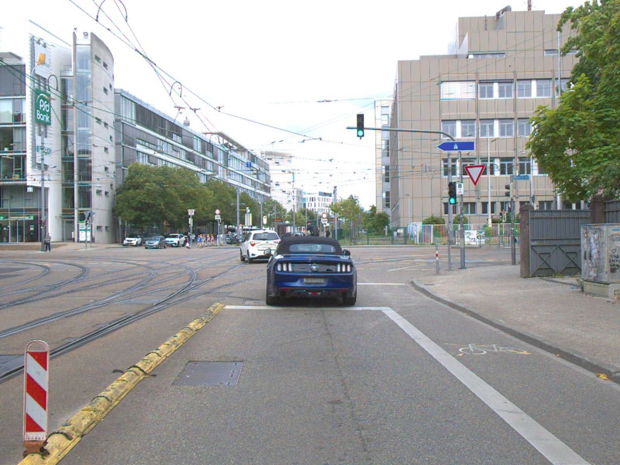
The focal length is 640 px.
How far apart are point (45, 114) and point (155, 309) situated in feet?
240

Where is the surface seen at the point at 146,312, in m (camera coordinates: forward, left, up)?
(12.46, 3.12, -1.46)

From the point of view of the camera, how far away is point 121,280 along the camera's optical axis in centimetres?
2112

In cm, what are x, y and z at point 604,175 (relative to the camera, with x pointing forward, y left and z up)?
(1320, -614, 114)

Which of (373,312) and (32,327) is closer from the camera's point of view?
(32,327)

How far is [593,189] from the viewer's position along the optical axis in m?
13.4

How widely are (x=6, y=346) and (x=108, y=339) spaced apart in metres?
1.31

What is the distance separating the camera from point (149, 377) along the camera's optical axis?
22.4 ft

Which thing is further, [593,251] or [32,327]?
[593,251]

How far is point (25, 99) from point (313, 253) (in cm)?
7343

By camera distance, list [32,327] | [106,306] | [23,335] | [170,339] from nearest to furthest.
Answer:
[170,339] → [23,335] → [32,327] → [106,306]

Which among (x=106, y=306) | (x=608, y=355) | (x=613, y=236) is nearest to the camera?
(x=608, y=355)

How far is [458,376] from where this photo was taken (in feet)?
22.4

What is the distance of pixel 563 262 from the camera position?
17.9 meters

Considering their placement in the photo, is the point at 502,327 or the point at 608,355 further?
the point at 502,327

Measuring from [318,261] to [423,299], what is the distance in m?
3.34

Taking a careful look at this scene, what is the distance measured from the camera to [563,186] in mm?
22604

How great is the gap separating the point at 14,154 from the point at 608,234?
76.9m

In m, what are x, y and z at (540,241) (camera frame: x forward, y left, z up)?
(17.62, -6.39, -0.24)

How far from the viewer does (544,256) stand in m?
17.7

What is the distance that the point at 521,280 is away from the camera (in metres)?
16.8

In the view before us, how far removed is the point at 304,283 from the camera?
1241cm

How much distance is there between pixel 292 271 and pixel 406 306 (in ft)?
8.40
